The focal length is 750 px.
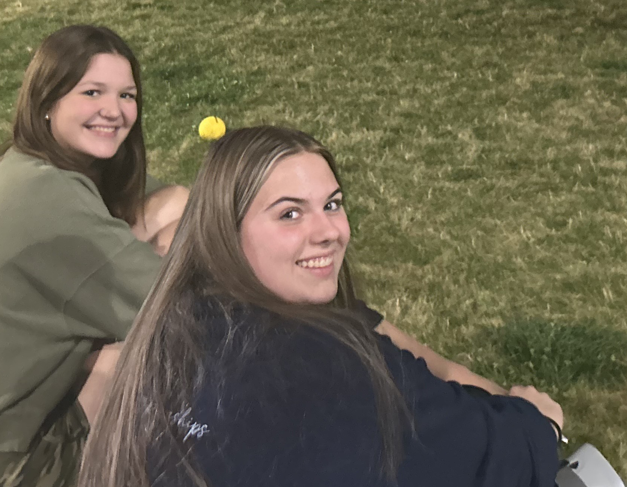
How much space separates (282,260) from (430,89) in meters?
5.42

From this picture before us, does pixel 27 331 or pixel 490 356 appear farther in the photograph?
pixel 490 356

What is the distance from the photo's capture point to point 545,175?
517 centimetres

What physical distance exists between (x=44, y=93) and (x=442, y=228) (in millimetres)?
2693

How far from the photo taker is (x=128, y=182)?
3.19 meters

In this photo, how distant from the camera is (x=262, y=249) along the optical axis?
5.68ft

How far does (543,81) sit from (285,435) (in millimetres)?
6079

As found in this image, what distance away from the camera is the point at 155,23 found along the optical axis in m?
9.22

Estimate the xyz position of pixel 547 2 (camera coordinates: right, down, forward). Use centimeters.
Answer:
(281, -289, 905)

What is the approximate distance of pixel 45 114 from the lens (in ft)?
8.70

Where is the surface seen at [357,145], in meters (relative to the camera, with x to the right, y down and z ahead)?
(0.34, -0.77, 5.90)

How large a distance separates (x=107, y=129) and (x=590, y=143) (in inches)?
155

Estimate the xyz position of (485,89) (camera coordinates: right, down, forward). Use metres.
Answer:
(1.54, -1.38, 6.74)

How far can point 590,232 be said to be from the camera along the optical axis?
4.43m

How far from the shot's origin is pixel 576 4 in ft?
29.1

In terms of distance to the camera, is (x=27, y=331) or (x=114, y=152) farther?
(x=114, y=152)

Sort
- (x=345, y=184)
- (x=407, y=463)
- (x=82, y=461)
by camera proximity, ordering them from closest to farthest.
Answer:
(x=407, y=463), (x=82, y=461), (x=345, y=184)

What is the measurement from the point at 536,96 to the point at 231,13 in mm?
4398

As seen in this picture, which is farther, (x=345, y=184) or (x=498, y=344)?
(x=345, y=184)

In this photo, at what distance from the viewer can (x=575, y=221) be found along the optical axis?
454cm

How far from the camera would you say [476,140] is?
5.79 metres

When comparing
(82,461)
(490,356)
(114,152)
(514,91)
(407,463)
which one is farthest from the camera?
(514,91)

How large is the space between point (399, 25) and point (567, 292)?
541cm
